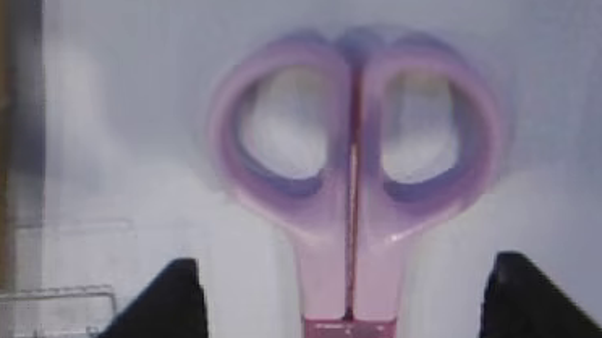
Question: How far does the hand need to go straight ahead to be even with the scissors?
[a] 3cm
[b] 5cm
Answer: a

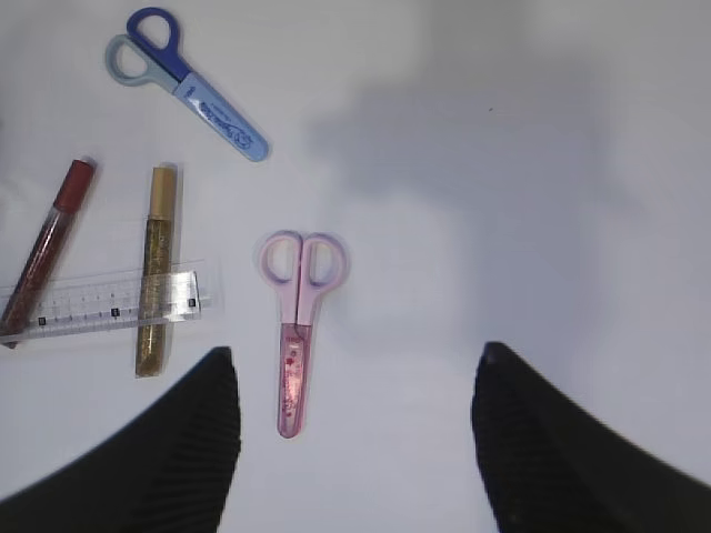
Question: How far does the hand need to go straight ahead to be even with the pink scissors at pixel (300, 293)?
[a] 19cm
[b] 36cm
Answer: a

